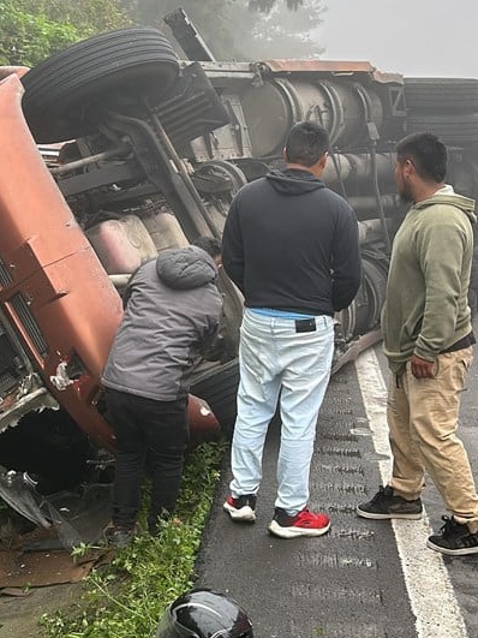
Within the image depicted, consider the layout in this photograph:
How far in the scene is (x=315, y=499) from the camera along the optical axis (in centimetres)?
386

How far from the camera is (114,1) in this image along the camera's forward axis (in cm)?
1682

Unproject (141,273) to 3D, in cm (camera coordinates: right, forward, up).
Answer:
(-44, 363, 21)

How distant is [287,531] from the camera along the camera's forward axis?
345 centimetres

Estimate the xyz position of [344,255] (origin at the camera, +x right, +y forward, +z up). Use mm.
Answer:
(439, 3380, 268)

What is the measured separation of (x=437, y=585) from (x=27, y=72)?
3482mm

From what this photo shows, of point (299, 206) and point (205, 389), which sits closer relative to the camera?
point (299, 206)

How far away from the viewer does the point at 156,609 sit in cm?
279

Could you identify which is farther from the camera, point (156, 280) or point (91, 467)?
point (91, 467)

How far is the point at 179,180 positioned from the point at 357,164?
11.9ft

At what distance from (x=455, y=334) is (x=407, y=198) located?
61 centimetres

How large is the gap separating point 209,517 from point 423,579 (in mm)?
975

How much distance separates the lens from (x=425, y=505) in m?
3.81

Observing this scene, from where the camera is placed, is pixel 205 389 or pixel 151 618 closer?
pixel 151 618

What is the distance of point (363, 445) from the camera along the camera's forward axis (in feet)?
14.9

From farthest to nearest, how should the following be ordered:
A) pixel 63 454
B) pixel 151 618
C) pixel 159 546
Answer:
1. pixel 63 454
2. pixel 159 546
3. pixel 151 618

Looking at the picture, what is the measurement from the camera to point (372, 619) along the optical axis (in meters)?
2.84

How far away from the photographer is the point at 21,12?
10.5 metres

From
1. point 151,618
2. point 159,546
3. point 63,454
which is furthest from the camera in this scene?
point 63,454

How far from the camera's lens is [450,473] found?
3319mm

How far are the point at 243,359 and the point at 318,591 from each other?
39.4 inches

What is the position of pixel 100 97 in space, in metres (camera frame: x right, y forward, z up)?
(-0.81, 4.60, 1.29)

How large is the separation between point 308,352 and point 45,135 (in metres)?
2.20
